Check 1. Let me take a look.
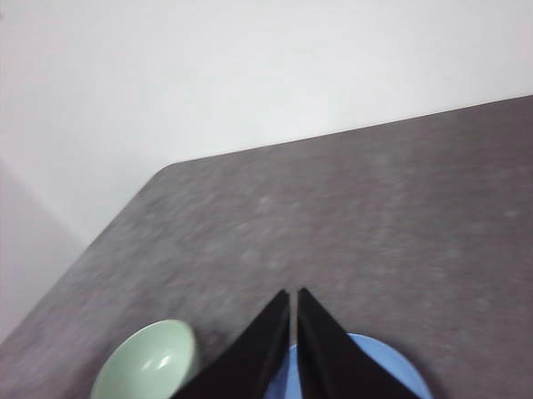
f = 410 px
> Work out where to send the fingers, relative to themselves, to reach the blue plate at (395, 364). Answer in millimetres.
right: 100 millimeters / down: 213 millimeters / forward: 207 millimeters
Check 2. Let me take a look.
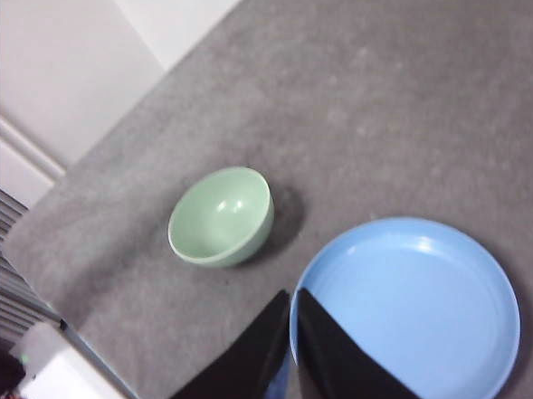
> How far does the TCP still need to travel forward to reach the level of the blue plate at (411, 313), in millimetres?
214 millimeters
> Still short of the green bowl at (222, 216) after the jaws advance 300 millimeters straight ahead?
yep
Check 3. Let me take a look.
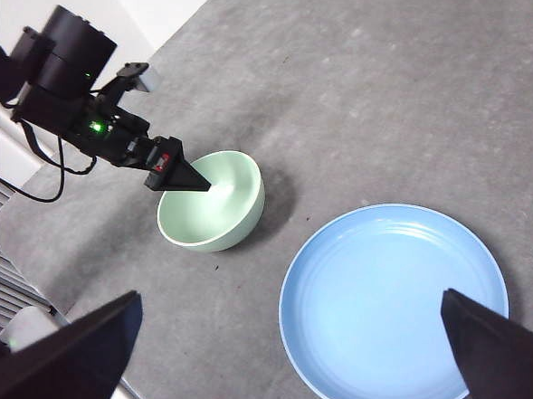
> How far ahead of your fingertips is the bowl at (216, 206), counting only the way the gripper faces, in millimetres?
387 millimeters
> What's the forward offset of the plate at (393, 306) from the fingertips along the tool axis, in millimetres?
213 millimeters
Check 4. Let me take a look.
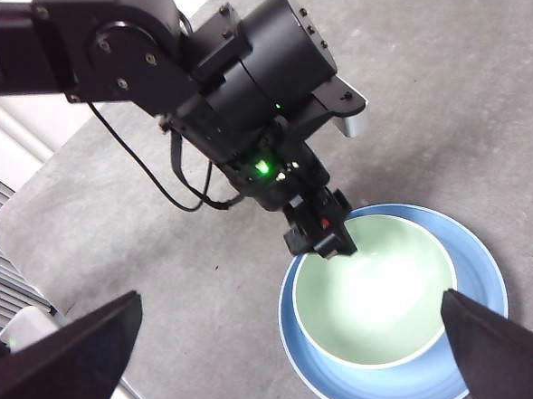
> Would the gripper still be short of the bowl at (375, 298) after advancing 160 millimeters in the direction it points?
yep
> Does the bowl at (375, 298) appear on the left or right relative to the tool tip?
right
